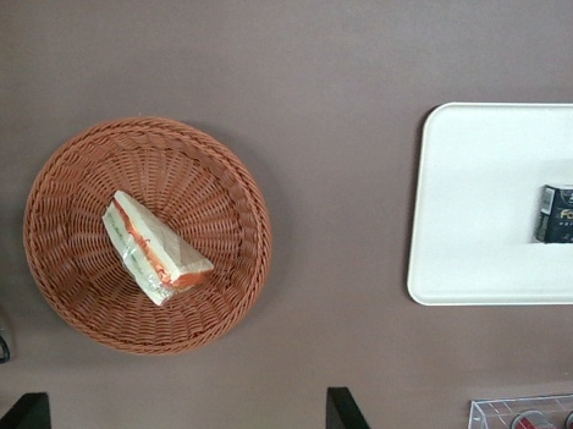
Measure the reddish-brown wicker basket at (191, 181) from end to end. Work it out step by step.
Real size ~ 28.7 cm
Edges: (25, 235), (270, 235)
Size in the image = 270 - 25 = 245 px
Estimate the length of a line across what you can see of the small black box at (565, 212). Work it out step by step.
Real size ~ 7.1 cm
Edges: (560, 243), (571, 187)
Size in the image = sqrt((571 - 560)**2 + (243 - 187)**2) = 57 px
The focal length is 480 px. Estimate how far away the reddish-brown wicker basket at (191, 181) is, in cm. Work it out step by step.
Distance from the camera = focal length * real size / size in the image = 480 * 28.7 / 245 = 56.2 cm
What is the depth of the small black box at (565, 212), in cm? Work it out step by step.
Distance from the camera = focal length * real size / size in the image = 480 * 7.1 / 57 = 59.8 cm
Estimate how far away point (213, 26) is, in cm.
54.4
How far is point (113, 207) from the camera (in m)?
0.563
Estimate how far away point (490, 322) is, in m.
0.660
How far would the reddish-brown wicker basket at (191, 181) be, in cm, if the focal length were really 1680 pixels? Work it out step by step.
Distance from the camera = focal length * real size / size in the image = 1680 * 28.7 / 245 = 196.8 cm
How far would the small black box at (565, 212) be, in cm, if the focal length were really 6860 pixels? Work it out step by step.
Distance from the camera = focal length * real size / size in the image = 6860 * 7.1 / 57 = 854.5 cm
